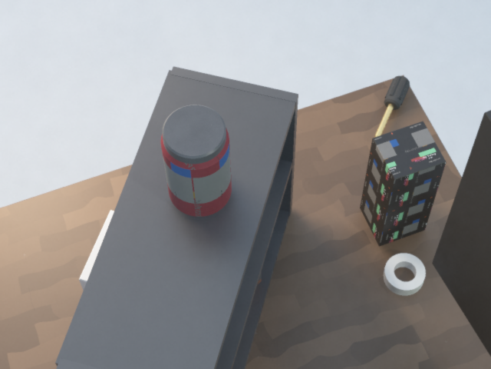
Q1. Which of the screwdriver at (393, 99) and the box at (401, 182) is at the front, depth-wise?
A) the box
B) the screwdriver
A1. A) the box

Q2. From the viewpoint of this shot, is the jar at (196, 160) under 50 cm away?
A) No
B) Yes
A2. A) No

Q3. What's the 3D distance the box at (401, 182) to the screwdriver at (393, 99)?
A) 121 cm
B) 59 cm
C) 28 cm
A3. C) 28 cm

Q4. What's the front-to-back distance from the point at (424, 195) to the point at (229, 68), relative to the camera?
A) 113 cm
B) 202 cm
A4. A) 113 cm

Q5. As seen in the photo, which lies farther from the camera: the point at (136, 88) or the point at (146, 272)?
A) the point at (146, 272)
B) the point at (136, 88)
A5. B) the point at (136, 88)

